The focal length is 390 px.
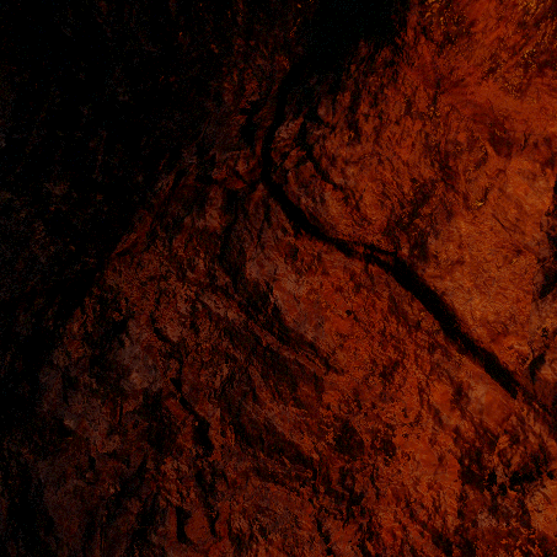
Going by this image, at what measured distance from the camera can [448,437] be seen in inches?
43.1

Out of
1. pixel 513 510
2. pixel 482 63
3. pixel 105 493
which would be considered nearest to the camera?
pixel 513 510

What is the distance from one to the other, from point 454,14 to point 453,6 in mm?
20

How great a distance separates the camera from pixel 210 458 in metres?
1.25

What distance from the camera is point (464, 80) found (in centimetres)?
122

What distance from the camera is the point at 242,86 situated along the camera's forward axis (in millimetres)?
1625

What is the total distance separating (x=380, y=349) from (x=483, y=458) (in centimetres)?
40

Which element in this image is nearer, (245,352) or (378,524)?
(378,524)

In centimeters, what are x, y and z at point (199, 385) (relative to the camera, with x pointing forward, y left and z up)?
(131, 25, -34)

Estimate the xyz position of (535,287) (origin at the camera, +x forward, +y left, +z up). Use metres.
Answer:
(1.22, -0.84, -0.03)

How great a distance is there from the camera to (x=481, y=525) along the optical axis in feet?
3.33

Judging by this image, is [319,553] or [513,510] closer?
[513,510]

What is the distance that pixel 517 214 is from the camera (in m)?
1.30

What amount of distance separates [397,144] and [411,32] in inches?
13.3

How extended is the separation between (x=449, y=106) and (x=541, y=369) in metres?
0.88

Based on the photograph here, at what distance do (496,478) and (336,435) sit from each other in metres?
0.44

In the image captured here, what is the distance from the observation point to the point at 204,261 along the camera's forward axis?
4.62ft

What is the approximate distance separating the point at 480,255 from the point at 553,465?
623mm

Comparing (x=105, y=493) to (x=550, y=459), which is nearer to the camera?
(x=550, y=459)

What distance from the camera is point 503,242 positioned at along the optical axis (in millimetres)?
1265

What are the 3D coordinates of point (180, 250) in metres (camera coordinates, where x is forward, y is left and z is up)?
(1.44, 0.35, 0.10)

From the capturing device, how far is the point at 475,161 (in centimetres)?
131

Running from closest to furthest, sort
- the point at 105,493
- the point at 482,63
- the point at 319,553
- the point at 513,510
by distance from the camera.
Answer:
the point at 513,510, the point at 319,553, the point at 482,63, the point at 105,493
